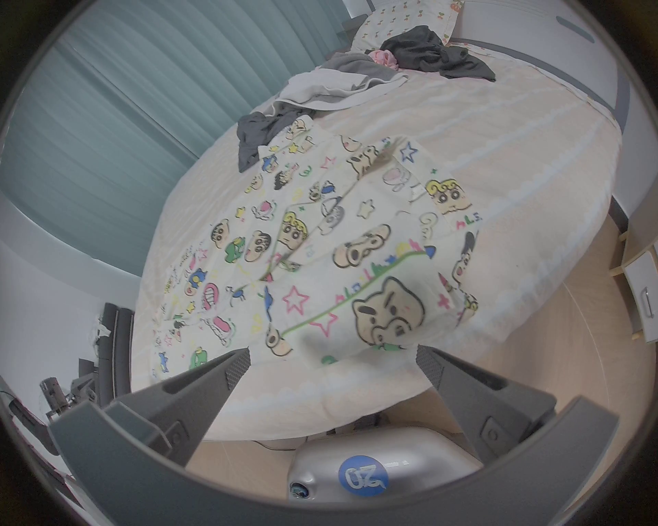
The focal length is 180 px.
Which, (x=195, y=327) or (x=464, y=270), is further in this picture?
(x=195, y=327)

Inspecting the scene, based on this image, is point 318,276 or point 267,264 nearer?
point 318,276

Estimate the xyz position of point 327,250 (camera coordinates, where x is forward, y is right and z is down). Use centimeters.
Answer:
(19.4, -0.2, -1.4)

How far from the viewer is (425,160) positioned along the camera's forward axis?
163 mm

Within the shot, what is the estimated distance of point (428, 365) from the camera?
7.9 centimetres

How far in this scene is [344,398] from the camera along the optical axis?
0.138 metres

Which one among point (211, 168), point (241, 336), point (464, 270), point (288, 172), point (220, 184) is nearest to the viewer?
point (464, 270)

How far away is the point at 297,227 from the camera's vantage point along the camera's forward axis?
0.210 metres

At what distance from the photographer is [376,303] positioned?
116mm

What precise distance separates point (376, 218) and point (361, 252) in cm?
6.4

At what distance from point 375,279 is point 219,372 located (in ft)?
0.342

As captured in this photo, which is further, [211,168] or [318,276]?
[211,168]

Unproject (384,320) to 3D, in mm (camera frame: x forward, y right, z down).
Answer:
(110, 36, 37)

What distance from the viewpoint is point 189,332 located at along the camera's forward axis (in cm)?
22.4

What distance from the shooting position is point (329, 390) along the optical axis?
5.61 inches

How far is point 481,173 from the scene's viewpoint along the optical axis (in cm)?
15.1

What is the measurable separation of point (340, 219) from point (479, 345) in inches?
7.39

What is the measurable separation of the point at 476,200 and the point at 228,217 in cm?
38.6

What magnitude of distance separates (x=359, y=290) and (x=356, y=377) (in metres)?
0.080

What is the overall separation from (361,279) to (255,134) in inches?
17.75

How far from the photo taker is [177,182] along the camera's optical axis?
1.133 m

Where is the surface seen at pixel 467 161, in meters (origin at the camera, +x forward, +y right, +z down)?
(0.163, 0.170, -0.124)

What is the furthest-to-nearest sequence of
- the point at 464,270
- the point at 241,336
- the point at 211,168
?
1. the point at 211,168
2. the point at 241,336
3. the point at 464,270
